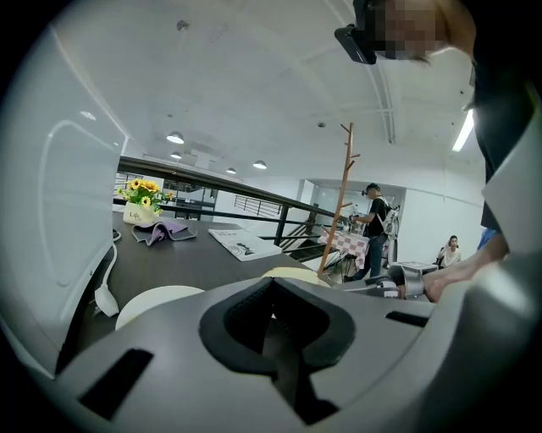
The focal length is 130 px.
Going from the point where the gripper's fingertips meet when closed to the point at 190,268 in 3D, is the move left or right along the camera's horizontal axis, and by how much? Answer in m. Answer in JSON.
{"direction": "left", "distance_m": 0.185}

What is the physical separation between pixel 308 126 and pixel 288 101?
3.409 feet

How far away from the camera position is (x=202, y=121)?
3361 millimetres

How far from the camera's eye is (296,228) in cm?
387.1

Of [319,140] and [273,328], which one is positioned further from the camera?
[319,140]

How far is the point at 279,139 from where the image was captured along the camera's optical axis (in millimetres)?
4206

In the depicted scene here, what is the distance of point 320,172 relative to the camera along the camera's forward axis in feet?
12.751

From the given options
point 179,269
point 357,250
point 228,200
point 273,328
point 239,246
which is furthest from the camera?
point 228,200

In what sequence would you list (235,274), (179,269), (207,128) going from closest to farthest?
(179,269), (235,274), (207,128)

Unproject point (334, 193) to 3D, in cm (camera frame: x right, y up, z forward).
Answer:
(241.2, 90.3, 446.3)

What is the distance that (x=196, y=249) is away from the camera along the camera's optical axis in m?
0.344

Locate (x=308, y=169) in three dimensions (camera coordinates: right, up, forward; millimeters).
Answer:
(1307, 1635, 4134)

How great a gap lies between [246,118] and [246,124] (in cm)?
29.0

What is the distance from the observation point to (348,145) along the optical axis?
81.7cm

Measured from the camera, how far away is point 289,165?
4686mm

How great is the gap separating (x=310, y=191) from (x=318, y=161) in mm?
1208

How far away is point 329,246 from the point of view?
886 millimetres

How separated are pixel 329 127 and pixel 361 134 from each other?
0.962 meters

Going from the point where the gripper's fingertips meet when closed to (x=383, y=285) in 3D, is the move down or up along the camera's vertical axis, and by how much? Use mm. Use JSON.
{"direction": "down", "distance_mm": 45}

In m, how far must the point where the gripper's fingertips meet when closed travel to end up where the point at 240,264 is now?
0.254

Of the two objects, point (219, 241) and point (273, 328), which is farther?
point (219, 241)

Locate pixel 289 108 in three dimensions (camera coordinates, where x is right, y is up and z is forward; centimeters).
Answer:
(48.6, 281.2, 271.3)

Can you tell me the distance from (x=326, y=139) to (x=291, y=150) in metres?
1.367

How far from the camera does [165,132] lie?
137.32 inches

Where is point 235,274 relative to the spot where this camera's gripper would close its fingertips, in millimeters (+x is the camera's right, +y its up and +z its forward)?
(-89, -82, 173)

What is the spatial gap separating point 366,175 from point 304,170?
1.996 m

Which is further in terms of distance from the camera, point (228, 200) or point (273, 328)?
point (228, 200)
